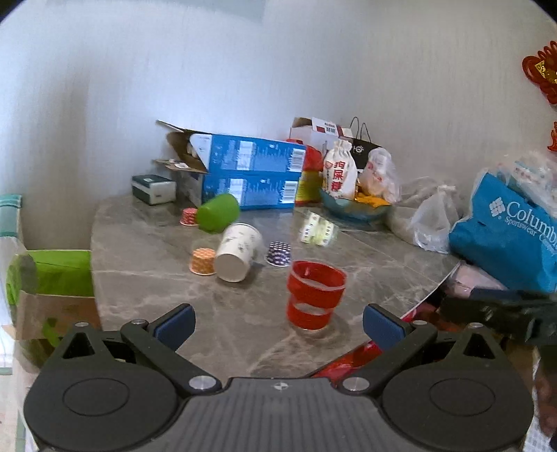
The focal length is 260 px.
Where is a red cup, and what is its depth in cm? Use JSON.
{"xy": [314, 298], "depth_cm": 27.9}
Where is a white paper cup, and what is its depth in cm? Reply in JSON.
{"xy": [242, 240], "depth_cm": 38.5}
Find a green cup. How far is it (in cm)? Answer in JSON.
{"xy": [221, 211], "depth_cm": 53.8}
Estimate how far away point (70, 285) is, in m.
0.371
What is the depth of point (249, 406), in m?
0.051
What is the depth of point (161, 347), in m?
0.074
